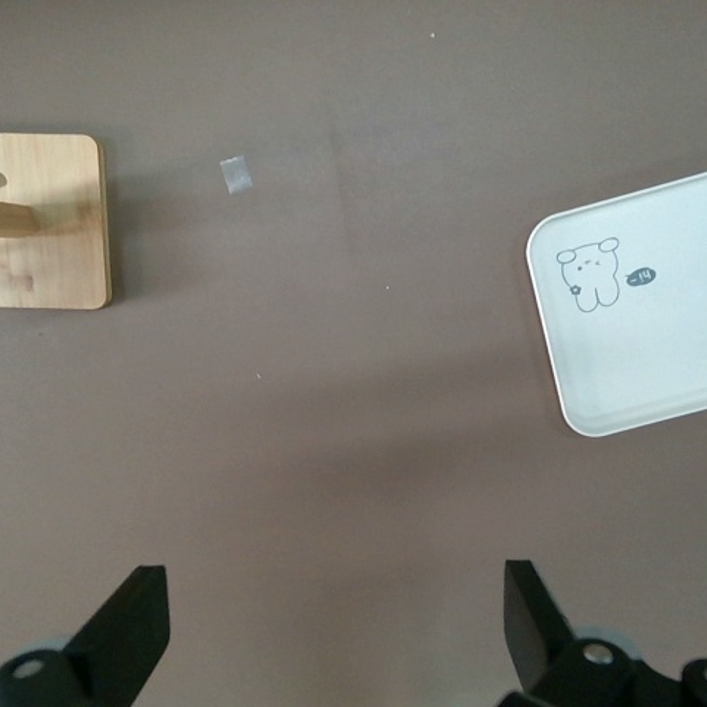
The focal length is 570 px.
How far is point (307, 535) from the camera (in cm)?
59.0
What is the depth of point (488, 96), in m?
0.516
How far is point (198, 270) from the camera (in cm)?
54.7
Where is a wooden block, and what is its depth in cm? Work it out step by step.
Location: (52, 268)
Endpoints: (19, 134), (19, 307)
Size in pixels = 307 - 134 = 173 px
True size: about 15.9 cm
Depth = focal length * true size / size in pixels = 570 * 15.9 / 173 = 52.4 cm
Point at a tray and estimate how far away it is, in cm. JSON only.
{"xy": [690, 293], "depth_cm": 54.0}
